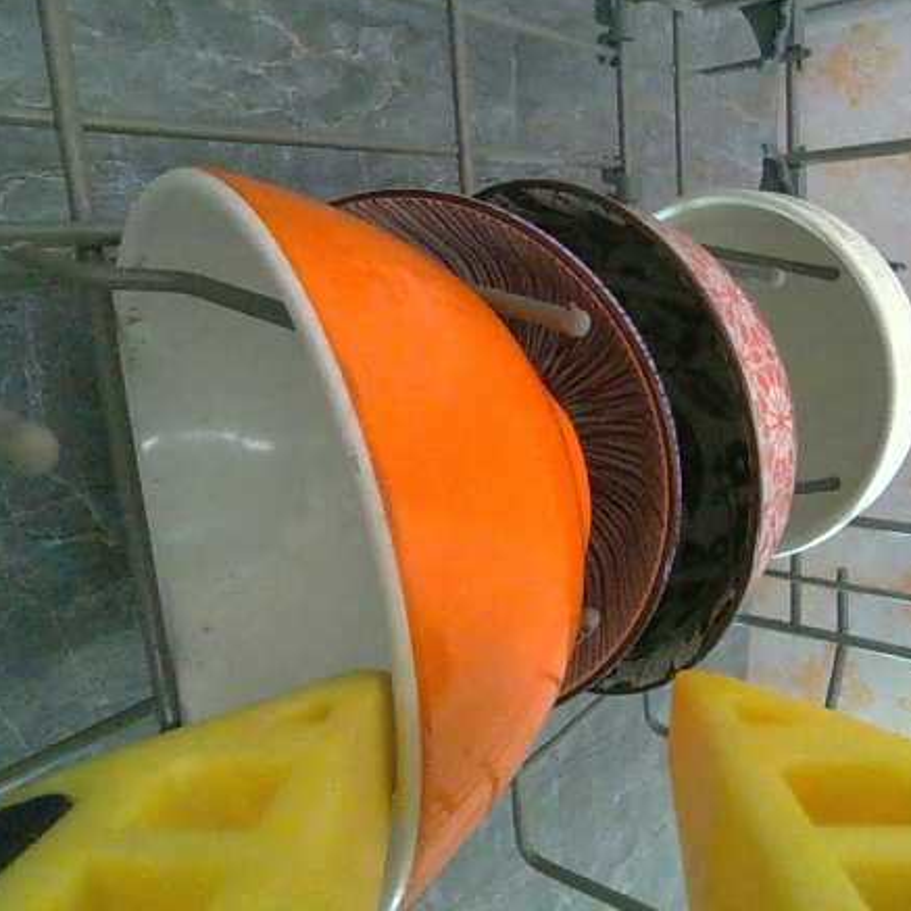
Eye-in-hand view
If the camera rolled a half turn around its lens axis, which side of the image would the white bowl seen at (847, 332) be on, left or right?
Left

If the photo were flipped vertically, which side would the dish rack seen at (778, 15) be on, right or left?
Right

